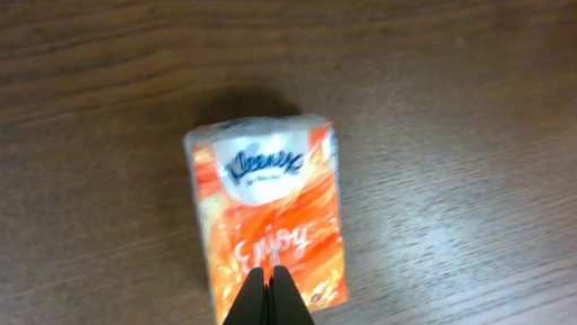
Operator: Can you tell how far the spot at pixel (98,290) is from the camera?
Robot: 0.143 m.
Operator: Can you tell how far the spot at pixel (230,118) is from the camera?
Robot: 0.147 m.
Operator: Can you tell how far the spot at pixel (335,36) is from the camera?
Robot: 0.155 m.
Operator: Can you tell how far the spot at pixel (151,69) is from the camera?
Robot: 0.134 m.
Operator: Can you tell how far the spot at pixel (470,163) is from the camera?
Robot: 0.191 m.
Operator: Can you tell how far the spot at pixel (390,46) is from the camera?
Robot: 0.164 m.
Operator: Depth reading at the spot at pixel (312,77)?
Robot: 0.155 m.
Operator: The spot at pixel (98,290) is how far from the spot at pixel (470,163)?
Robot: 0.184 m.
